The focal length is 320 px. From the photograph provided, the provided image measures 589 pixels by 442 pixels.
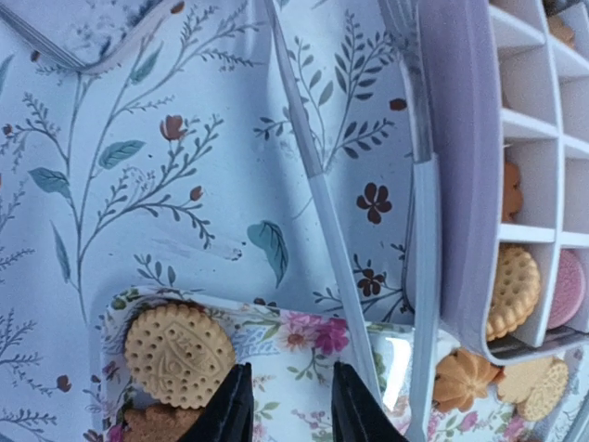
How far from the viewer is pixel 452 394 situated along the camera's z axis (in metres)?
0.134

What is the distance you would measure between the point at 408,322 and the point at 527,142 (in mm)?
101

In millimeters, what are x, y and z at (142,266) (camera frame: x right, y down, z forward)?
(-66, 20, 125)

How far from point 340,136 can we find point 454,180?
5.2 cm

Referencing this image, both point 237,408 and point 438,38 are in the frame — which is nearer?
point 237,408

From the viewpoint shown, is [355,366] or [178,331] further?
[355,366]

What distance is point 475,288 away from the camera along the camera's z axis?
0.295 ft

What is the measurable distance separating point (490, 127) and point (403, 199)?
5.7cm

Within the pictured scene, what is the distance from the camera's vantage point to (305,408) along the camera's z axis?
0.134m

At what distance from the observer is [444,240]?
10.9 cm

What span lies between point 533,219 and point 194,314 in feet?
0.483

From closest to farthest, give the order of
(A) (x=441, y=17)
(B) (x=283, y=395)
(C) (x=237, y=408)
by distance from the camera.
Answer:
(C) (x=237, y=408) < (A) (x=441, y=17) < (B) (x=283, y=395)

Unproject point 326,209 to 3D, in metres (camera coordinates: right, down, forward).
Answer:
(0.013, -0.005, 0.131)

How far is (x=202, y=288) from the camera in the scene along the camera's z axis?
0.129 meters

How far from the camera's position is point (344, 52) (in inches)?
5.19

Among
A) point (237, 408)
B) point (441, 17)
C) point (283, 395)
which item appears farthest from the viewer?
point (283, 395)

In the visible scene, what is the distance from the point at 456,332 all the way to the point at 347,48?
129 mm

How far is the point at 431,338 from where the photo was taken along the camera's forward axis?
0.101m

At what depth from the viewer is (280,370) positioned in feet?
0.432

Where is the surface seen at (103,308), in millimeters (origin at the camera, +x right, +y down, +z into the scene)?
(-87, 40, 123)

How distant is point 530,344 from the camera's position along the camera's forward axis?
3.93 inches

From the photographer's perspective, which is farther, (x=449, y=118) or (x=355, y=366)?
(x=355, y=366)

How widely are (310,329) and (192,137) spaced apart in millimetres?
96
